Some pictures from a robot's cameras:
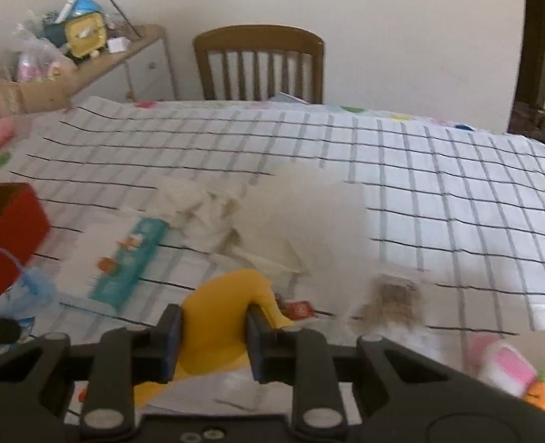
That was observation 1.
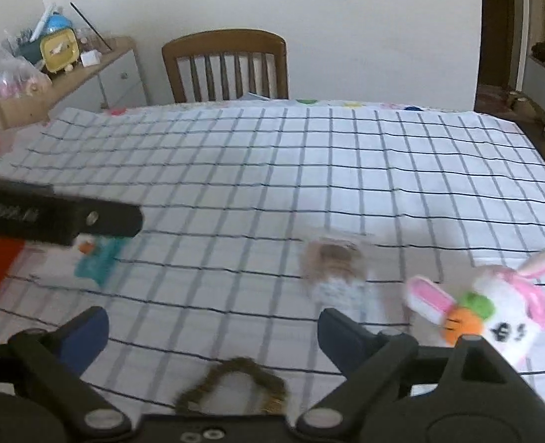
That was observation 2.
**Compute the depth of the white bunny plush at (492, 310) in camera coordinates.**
19.1 cm

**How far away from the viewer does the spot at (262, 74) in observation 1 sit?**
119.8 cm

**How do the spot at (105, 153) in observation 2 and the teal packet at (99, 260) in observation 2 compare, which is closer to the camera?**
the teal packet at (99, 260) in observation 2

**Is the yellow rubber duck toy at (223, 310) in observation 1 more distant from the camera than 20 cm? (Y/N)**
N

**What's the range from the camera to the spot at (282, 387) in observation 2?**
24.6 cm

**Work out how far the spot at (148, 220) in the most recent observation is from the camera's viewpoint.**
42.0 cm

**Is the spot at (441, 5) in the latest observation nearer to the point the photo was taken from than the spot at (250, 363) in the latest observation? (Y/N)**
N

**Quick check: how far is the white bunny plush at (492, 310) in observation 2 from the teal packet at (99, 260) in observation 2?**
34.0 cm

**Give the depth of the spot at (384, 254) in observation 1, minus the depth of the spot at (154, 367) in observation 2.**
7.5 cm

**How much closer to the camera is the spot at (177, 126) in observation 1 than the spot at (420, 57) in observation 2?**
59.9 cm

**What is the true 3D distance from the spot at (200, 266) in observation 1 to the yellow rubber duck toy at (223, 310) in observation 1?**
21.1 cm

